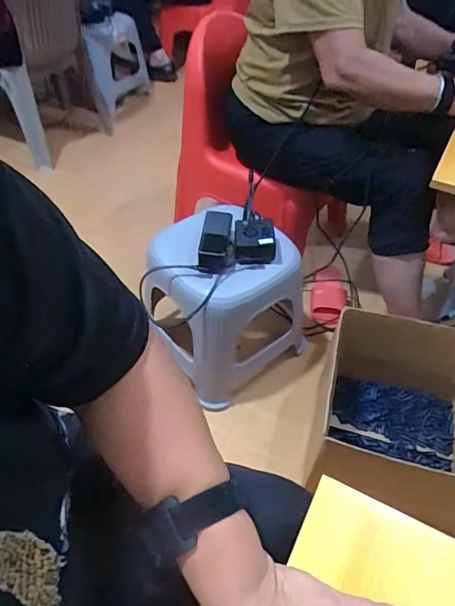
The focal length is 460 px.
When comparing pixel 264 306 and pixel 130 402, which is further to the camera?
pixel 264 306

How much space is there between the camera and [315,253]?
140.1 cm

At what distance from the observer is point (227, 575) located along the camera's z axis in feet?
1.024

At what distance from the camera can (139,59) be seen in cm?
219.7

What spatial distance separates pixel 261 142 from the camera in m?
1.115

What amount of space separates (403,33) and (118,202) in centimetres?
109.0

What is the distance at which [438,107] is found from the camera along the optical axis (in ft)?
2.882

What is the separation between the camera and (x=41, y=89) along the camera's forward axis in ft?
5.862

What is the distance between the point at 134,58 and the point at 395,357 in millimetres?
1947

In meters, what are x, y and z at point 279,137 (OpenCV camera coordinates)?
(0.119, -0.378, 1.059)

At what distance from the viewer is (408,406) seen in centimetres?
98.3

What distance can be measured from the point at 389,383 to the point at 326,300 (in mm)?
338

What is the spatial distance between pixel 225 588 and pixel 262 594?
0.027 metres

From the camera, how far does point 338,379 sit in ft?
3.297

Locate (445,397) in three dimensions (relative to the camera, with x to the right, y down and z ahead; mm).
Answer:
(464, 200, 983)

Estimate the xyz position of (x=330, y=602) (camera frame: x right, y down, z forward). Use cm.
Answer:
(7.2, 21.1, 32.6)

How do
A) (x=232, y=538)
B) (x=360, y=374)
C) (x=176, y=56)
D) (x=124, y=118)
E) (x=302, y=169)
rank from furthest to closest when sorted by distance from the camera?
(x=176, y=56) → (x=124, y=118) → (x=302, y=169) → (x=360, y=374) → (x=232, y=538)

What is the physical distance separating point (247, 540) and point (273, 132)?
3.041 feet

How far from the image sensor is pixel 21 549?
0.268 m

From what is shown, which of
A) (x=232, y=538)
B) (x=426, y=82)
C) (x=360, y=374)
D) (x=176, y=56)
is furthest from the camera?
(x=176, y=56)

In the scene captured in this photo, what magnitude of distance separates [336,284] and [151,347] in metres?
0.964

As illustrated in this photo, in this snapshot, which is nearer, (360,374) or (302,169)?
(360,374)
